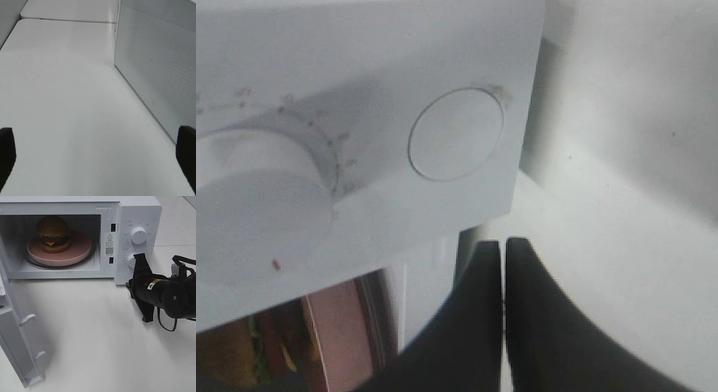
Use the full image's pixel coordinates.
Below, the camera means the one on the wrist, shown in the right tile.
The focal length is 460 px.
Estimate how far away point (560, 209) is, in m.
0.182
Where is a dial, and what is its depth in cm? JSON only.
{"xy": [251, 189], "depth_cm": 10.3}
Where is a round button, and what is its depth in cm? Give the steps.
Pixel: (456, 134)
Endpoints: (417, 172), (493, 97)
Span in pixels = √((493 - 417)² + (172 - 97)²) = 107 px
Actual span ≈ 3.4 cm
Depth = focal length · actual span / span in pixels = 460 · 3.4 / 107 = 14.6 cm
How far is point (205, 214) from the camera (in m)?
0.100
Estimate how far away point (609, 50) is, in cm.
14.7
